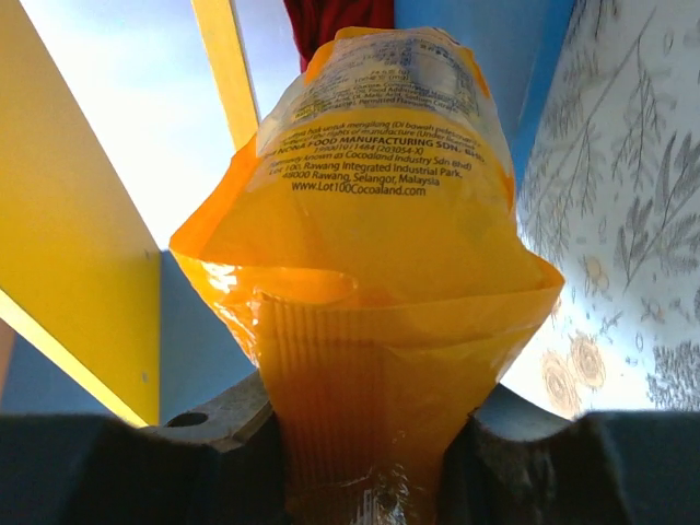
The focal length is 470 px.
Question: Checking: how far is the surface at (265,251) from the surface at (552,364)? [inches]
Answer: The surface at (552,364) lies at a distance from the surface at (265,251) of about 9.2 in.

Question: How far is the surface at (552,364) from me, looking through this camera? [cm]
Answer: From the viewpoint of this photo, the surface at (552,364) is 26.4 cm away.

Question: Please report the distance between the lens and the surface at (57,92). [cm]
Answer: Looking through the camera, the surface at (57,92) is about 34.1 cm away.

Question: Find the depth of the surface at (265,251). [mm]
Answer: The surface at (265,251) appears at a camera distance of 78 mm.

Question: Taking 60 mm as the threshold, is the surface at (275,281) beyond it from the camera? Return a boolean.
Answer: True

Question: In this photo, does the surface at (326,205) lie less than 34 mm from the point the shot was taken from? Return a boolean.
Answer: False

